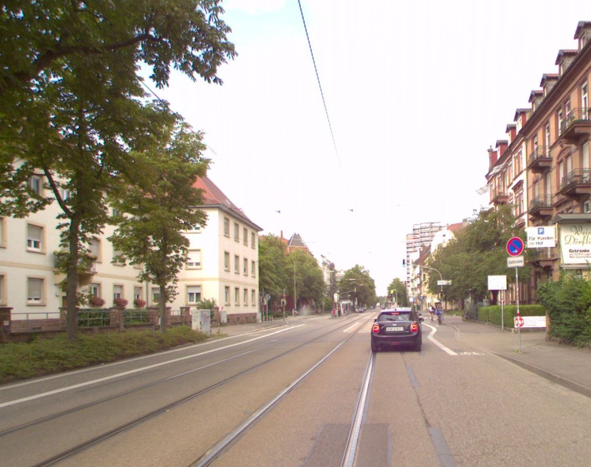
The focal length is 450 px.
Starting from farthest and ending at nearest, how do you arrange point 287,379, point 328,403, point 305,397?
point 287,379 → point 305,397 → point 328,403

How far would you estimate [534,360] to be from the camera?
1053 centimetres

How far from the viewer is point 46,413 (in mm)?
7504

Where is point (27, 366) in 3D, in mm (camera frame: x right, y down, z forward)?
(-6516, 3362, 12360)

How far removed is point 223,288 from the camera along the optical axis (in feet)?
133

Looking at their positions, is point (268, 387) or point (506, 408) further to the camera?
point (268, 387)

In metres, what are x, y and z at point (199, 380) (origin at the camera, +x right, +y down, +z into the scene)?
(-2.02, 3.18, 10.07)

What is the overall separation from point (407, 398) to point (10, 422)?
5.77 metres

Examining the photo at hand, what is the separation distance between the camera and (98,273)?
34457 millimetres

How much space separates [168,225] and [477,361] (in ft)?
45.2

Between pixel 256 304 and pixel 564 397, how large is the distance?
44254 mm

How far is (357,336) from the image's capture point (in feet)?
77.3

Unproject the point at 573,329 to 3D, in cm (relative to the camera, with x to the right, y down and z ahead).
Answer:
(870, 287, 1263)

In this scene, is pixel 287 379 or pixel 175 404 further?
pixel 287 379

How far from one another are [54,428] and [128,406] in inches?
53.5

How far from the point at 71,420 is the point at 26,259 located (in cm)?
2437

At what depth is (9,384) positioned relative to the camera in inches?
450

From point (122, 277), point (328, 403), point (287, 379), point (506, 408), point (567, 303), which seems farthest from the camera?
point (122, 277)

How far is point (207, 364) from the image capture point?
13.1 metres

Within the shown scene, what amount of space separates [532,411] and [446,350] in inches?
359

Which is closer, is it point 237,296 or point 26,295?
point 26,295

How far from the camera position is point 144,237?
21.9m

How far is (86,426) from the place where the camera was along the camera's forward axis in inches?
250
